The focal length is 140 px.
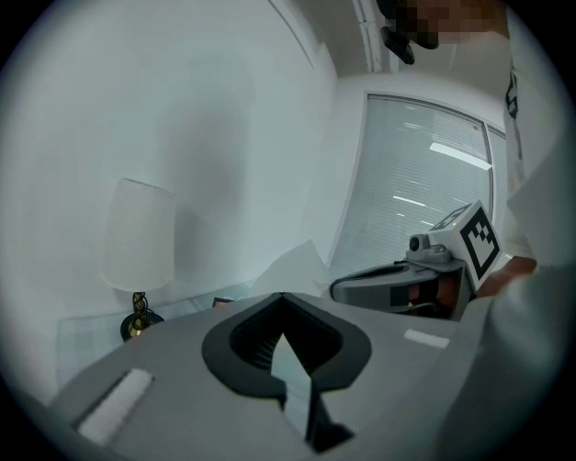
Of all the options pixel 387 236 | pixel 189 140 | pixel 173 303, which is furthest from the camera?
pixel 387 236

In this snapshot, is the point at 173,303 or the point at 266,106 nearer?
the point at 173,303

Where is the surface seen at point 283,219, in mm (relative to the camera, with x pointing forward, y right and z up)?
(813, -27, 68)

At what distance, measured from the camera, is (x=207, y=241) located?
0.436 metres

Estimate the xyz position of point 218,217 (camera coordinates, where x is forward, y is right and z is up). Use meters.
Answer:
(0.450, -0.243, 0.046)

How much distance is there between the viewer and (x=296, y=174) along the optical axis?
79.5cm

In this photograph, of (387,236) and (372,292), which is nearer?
(372,292)

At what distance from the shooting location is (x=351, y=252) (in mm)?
877

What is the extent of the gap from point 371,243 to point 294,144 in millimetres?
770

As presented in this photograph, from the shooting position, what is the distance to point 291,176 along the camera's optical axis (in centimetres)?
76.3

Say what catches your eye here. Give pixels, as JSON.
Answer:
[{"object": "tissue", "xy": [299, 267]}]

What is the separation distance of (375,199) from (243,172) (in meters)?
0.826

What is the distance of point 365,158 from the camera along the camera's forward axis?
0.868 metres

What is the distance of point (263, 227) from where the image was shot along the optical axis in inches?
26.71

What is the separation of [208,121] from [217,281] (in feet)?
1.876

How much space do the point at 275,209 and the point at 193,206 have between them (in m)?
0.419

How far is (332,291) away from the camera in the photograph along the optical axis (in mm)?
148

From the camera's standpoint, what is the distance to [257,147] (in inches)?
19.60
